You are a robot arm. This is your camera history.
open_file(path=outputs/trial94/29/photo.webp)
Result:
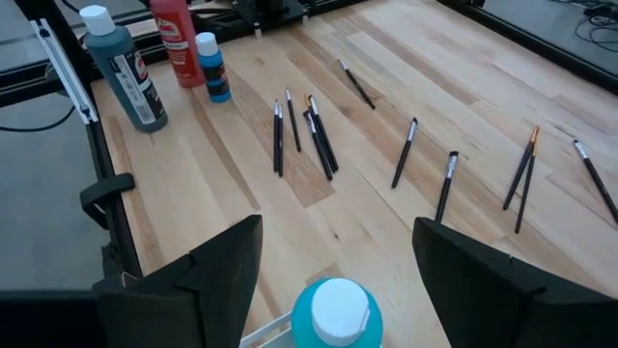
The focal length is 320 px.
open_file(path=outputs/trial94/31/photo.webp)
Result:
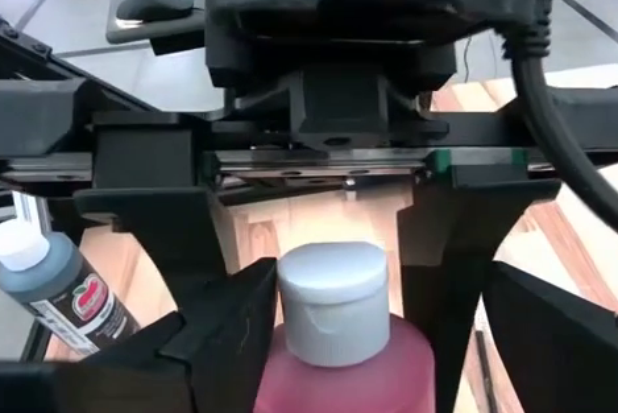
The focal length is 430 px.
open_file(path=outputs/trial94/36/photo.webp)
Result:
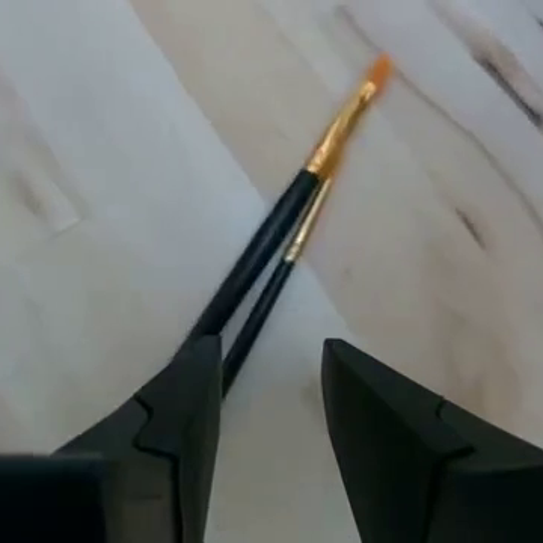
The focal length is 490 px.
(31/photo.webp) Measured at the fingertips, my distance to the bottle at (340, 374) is 2.6 centimetres.
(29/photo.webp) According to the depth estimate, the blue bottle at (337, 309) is 14.5 centimetres from the camera.
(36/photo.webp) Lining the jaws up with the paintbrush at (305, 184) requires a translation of 1.1 centimetres to the right and 3.1 centimetres up.
